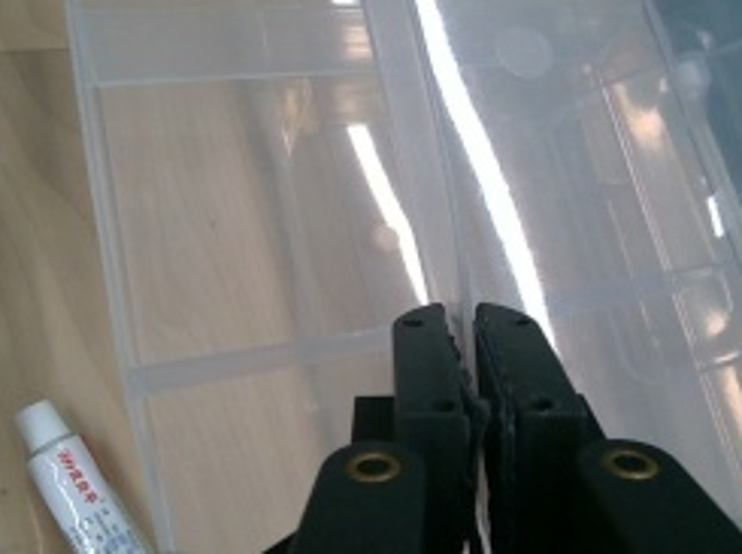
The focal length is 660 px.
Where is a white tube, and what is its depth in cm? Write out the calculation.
Pixel: (86, 510)
Edge pixels: (49, 504), (98, 475)
Apparent size = sqrt((98 - 49)**2 + (504 - 475)**2) = 57 px
True size ~ 1.9 cm
Depth = focal length * true size / apparent size = 660 * 1.9 / 57 = 22.0 cm
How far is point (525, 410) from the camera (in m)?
0.080
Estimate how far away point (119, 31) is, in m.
0.307
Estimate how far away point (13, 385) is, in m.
0.260
